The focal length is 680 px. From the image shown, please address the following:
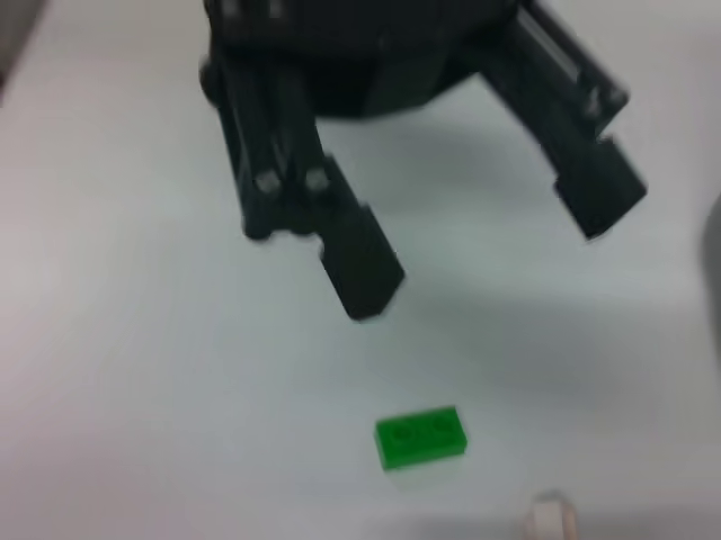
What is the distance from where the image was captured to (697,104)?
36.5 cm

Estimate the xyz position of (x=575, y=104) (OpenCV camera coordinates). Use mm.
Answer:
(55, -45, 182)

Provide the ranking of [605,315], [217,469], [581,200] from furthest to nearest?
[605,315], [217,469], [581,200]

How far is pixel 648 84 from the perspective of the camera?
1.221ft

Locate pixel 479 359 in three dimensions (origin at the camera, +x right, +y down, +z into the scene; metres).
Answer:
(0.045, 0.034, 0.273)

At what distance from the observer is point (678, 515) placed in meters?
0.243

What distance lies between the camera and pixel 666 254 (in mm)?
307

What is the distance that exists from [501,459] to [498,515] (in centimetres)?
2.0

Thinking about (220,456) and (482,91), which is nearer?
(220,456)

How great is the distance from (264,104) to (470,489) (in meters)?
0.156

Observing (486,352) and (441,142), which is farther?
(441,142)

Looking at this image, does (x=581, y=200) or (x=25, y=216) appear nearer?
(x=581, y=200)

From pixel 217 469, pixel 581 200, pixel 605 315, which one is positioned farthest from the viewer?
pixel 605 315

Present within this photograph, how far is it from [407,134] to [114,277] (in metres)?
0.154

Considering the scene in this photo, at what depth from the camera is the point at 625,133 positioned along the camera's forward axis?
1.148 feet

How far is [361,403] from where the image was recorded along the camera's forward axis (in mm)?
259

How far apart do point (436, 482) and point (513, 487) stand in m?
0.027

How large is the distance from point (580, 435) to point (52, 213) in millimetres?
237

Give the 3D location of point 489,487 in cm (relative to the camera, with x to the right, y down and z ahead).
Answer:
(4.3, 7.6, 24.4)

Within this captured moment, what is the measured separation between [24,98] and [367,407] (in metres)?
0.230

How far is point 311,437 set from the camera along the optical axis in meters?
0.250

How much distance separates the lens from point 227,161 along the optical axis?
0.323 metres

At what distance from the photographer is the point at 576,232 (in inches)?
12.28
